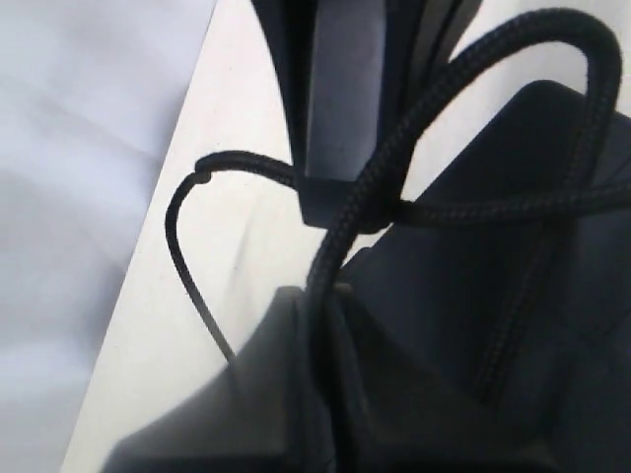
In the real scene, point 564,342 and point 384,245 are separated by 3.3 inches, point to point.
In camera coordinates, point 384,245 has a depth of 9.0 inches.
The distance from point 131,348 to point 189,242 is 3.8 inches.
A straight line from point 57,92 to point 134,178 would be 3.9 inches long.
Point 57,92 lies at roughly 14.7 inches from the camera.
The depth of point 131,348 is 15.6 inches.
